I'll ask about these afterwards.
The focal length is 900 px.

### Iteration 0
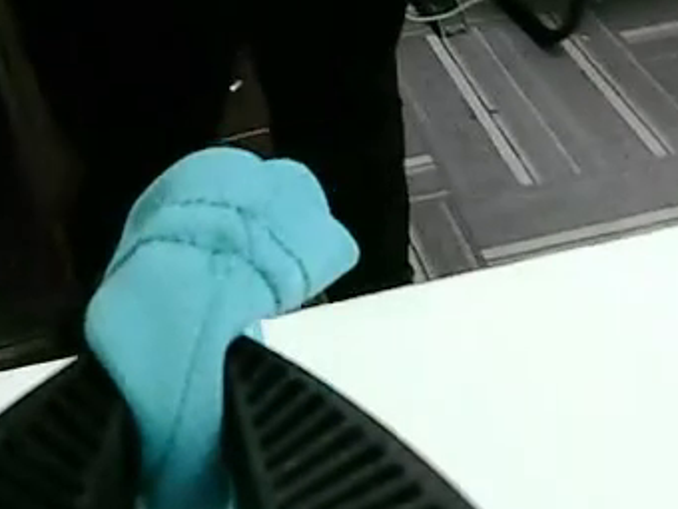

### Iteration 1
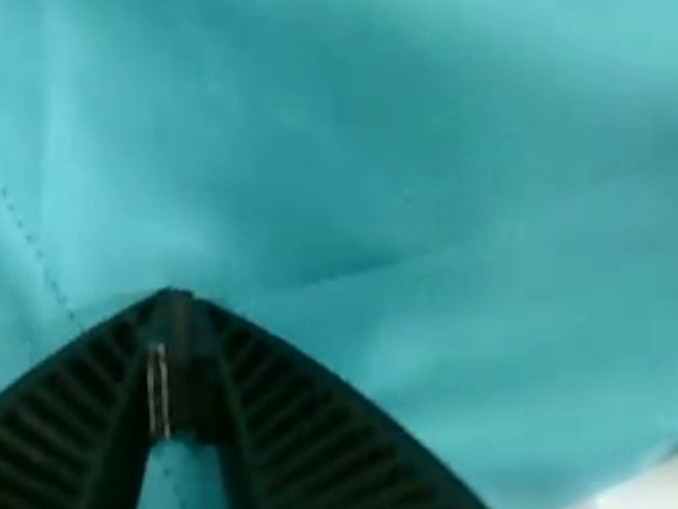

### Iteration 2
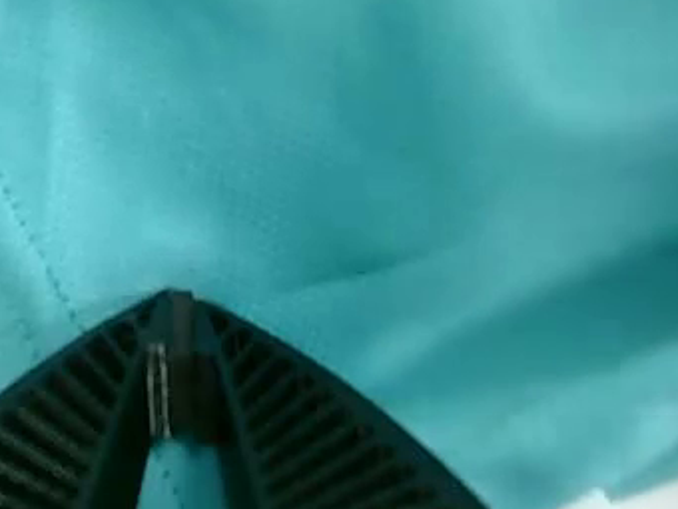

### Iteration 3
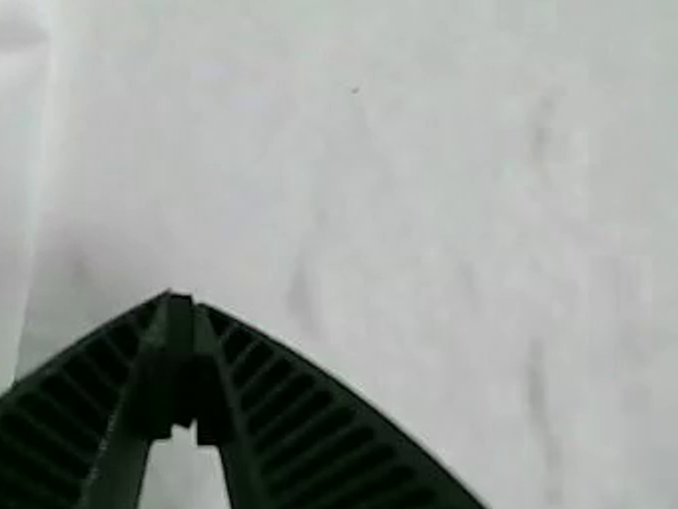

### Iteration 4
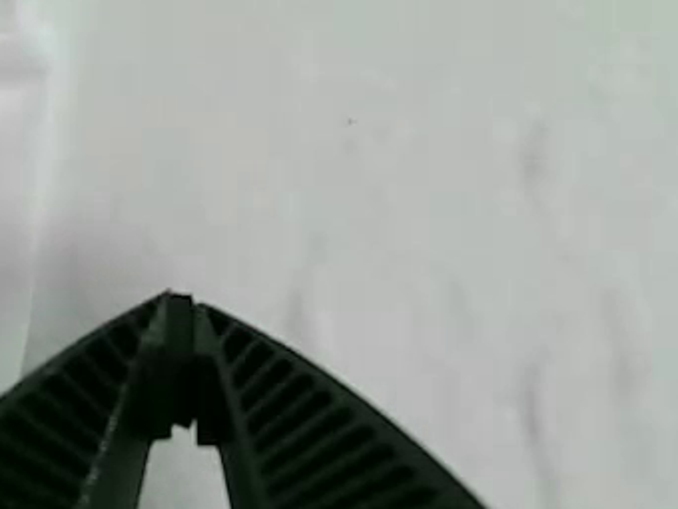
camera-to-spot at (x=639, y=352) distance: 15.7cm.
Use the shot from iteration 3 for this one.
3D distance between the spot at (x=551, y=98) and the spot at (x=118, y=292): 8.3cm.
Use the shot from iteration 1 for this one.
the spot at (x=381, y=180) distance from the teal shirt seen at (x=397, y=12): 2.2cm.
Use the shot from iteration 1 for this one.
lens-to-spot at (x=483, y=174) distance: 12.1cm.
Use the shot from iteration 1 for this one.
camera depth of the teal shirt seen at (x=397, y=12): 11.6cm.
